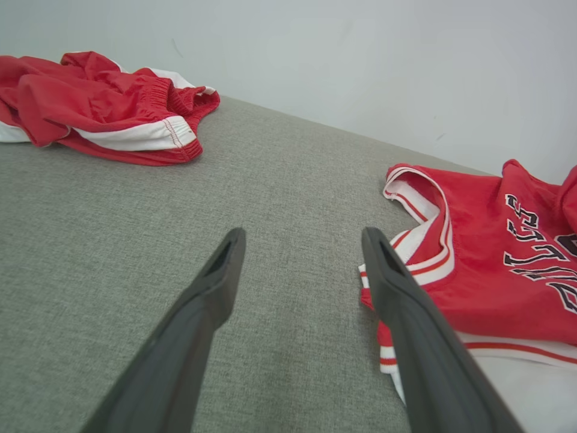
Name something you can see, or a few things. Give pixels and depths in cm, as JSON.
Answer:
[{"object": "garment", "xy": [544, 258], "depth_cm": 23.3}]

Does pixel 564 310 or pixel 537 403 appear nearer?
pixel 537 403

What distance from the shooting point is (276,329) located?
0.525 feet

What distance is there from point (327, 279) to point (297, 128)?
0.800 feet

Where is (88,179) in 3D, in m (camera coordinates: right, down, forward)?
(-0.146, -0.027, 0.212)

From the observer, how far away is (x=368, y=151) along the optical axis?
1.203ft

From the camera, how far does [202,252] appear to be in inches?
7.27

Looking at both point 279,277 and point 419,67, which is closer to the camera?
point 279,277

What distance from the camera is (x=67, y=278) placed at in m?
0.16

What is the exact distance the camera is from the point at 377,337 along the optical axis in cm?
15.3

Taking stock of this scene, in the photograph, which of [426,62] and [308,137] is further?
[426,62]

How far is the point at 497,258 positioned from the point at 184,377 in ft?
0.85

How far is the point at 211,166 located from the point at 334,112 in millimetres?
410

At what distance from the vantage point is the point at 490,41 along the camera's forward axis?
500mm

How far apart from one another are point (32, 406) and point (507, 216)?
1.149 ft

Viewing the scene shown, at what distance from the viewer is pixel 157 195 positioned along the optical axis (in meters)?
0.21

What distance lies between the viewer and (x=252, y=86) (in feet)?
1.90

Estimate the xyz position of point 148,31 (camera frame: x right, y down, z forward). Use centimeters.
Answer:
(-26.2, -34.6, 54.4)
